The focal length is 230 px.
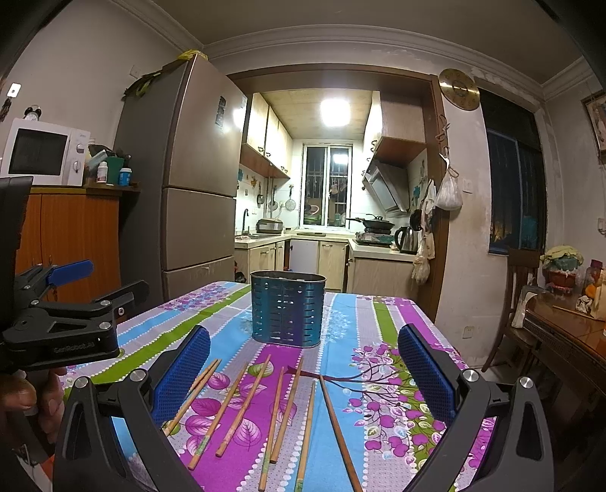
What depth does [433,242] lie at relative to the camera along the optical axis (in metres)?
1.33

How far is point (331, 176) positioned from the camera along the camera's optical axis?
11.532 feet

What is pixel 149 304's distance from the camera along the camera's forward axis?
90.9cm

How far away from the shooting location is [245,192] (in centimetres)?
283.3

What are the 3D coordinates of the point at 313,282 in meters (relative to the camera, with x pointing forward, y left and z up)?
(0.426, -0.021, -0.045)

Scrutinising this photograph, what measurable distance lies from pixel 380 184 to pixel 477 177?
1.29 m

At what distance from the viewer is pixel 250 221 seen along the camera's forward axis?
305.4 cm

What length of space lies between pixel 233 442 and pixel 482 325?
176.7 cm

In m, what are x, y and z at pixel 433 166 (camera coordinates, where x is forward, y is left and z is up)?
(1.322, -0.895, 0.622)

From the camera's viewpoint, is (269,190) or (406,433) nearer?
(406,433)

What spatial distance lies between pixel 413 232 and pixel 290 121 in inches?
85.42

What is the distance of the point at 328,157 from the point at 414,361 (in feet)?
12.36

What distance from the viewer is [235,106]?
1118 millimetres

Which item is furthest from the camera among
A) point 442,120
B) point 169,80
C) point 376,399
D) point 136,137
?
point 442,120

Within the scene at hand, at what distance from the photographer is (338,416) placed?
252mm

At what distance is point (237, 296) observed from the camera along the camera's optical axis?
74.2cm

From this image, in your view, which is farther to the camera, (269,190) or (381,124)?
(269,190)
